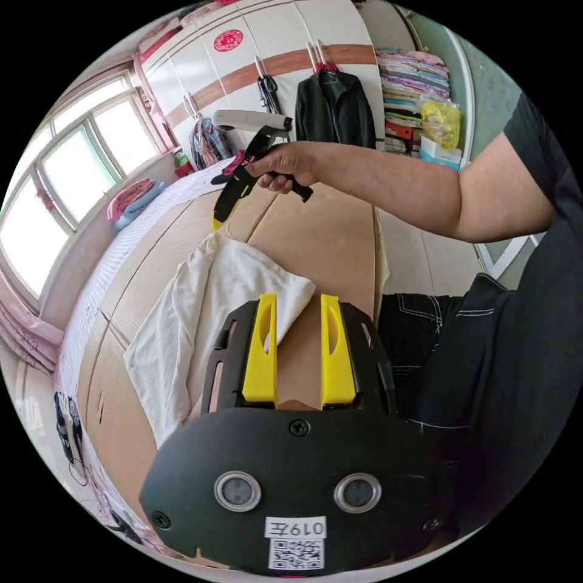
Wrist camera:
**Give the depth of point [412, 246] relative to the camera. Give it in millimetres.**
1140mm.

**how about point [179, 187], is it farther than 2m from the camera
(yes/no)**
No.

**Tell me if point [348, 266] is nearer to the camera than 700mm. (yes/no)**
Yes.

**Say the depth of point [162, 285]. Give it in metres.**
0.408m.

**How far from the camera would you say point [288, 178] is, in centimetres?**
24.3cm.

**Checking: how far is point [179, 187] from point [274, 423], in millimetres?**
1891mm.

